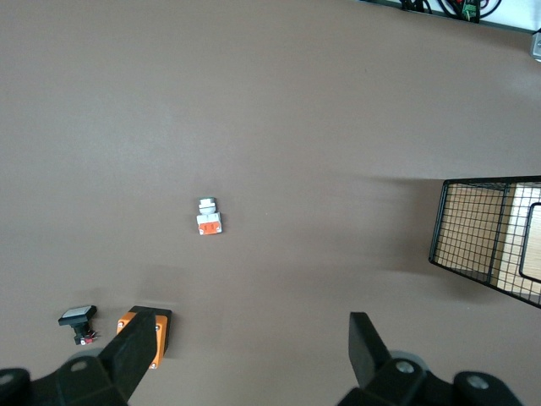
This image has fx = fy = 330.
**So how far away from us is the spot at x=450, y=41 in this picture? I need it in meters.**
0.591 meters

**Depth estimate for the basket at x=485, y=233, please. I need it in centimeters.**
48.4 centimeters

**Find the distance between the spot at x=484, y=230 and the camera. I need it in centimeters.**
48.7 centimeters

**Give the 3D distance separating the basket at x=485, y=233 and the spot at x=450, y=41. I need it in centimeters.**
35.8 centimeters

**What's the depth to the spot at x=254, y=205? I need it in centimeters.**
58.8 centimeters

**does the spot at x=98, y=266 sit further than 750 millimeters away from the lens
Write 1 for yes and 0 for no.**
0

